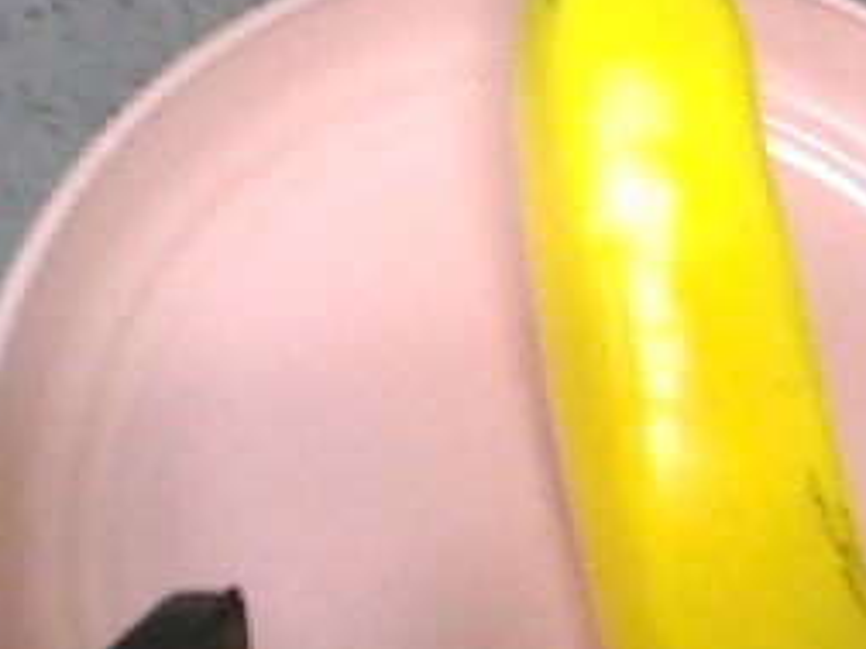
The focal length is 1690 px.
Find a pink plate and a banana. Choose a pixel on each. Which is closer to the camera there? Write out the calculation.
Pink plate: pixel (221, 475), depth ≈ 25.4 cm
Banana: pixel (702, 544), depth ≈ 21.6 cm
Compare the depths: 21.6 < 25.4
Closer to the camera: banana
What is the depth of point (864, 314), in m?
0.294
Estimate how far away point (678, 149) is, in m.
0.226
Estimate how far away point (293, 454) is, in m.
0.260
